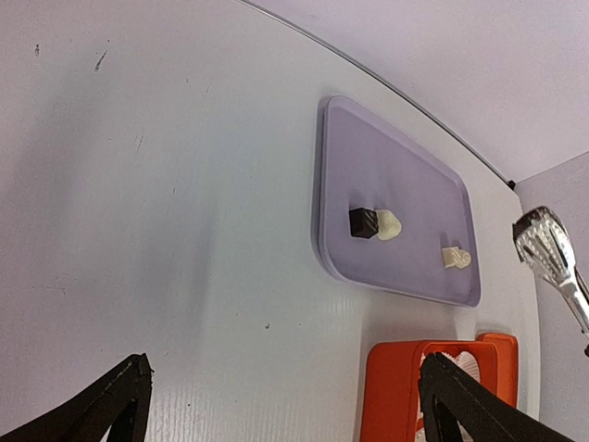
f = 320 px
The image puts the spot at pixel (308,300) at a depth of 256 mm.
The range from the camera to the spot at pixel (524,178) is 758 mm.
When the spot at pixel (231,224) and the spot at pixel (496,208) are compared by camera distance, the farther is the spot at pixel (496,208).
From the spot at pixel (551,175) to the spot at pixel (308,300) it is 863 mm.
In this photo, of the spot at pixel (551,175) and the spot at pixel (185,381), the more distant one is the spot at pixel (551,175).
